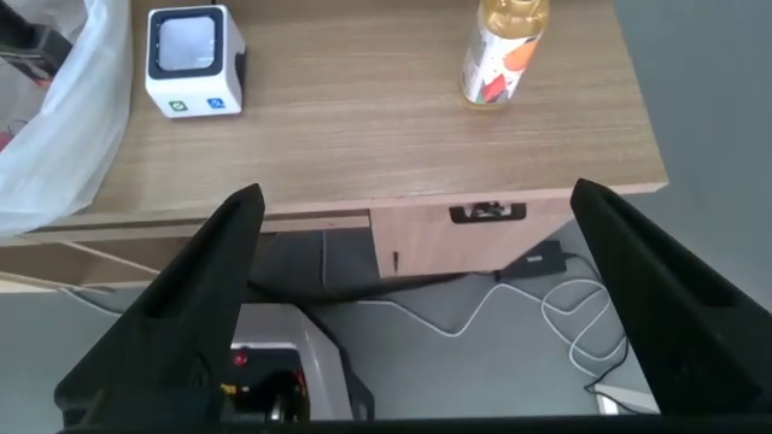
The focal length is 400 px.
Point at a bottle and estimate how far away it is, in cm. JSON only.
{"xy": [510, 18], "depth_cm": 36.0}
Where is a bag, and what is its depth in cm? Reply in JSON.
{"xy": [57, 156], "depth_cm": 40.8}
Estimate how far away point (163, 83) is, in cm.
44.6
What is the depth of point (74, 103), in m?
0.420
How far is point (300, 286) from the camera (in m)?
1.132
